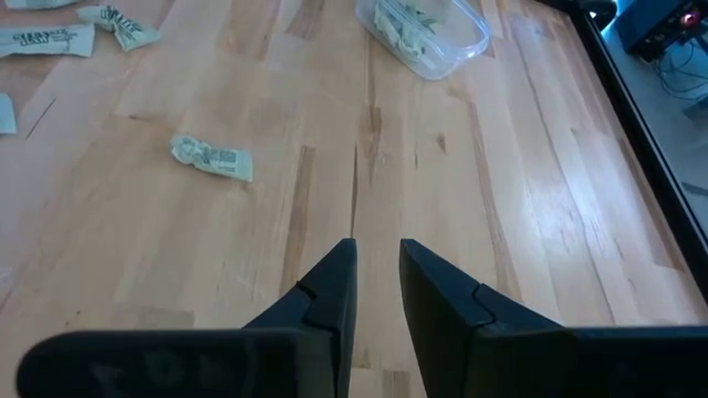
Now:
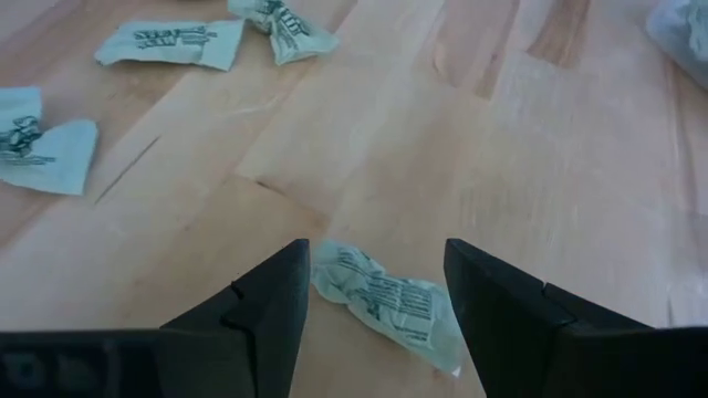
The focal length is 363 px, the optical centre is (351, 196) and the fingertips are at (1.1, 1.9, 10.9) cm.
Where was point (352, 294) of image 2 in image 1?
[194, 156]
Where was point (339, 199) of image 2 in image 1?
[181, 120]
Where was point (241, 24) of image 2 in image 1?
[92, 26]
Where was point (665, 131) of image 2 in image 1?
[362, 68]
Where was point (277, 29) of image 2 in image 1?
[118, 28]
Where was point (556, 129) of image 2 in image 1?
[303, 73]
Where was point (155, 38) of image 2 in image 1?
[31, 38]
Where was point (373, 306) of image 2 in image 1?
[206, 160]
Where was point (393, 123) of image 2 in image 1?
[206, 78]
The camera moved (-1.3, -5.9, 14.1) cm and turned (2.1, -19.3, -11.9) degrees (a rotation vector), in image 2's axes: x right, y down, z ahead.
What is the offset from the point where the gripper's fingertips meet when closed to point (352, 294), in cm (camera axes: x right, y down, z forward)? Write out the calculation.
Same point in image 1: (194, 156)
Lens distortion: small
With the camera's turn undone = (194, 156) rotated by (-2.1, 19.3, 11.9) degrees = (334, 155)
Shift in y = 155 - 294 = -139 px
Pixels from centre = 155 - 196 = -41 px
Depth = (focal length * move down - pixels from centre * move ahead) / shift = (363 * (-5.9) - (-41) * 14.1) / (-139) = (-2141.7 - (-578.1)) / (-139) = -1563.6 / (-139) = 11.2 cm
Right of the camera = (x - centre x) * depth / focal length = (352 - 351) * 11.2 / 363 = 0.0 cm
Down from the camera = (y - centre y) * depth / focal length = (294 - 196) * 11.2 / 363 = 3.0 cm
From the fingertips = (right, down, depth) - fingertips = (0.0, 3.0, 11.2) - (1.1, 1.9, 10.9) = (-1.1, 1.1, 0.3) cm
If I closed now, would that point be between the fingertips? maybe
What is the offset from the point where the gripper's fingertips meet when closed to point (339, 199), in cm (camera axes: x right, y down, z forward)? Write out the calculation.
Same point in image 1: (181, 120)
Lens distortion: small
With the camera's turn undone = (181, 120) rotated by (-2.1, 19.3, 11.9) degrees = (330, 121)
Shift in y = 121 - 199 = -78 px
Pixels from centre = 121 - 196 = -75 px
Depth = (focal length * move down - pixels from centre * move ahead) / shift = (363 * (-5.9) - (-75) * 14.1) / (-78) = (-2141.7 - (-1057.5)) / (-78) = -1084.2 / (-78) = 13.9 cm
Right of the camera = (x - centre x) * depth / focal length = (339 - 351) * 13.9 / 363 = -0.5 cm
Down from the camera = (y - centre y) * depth / focal length = (199 - 196) * 13.9 / 363 = 0.1 cm
From the fingertips = (right, down, depth) - fingertips = (-0.5, 0.1, 13.9) - (1.1, 1.9, 10.9) = (-1.6, -1.8, 3.0) cm
If I closed now, would that point be between the fingertips? no
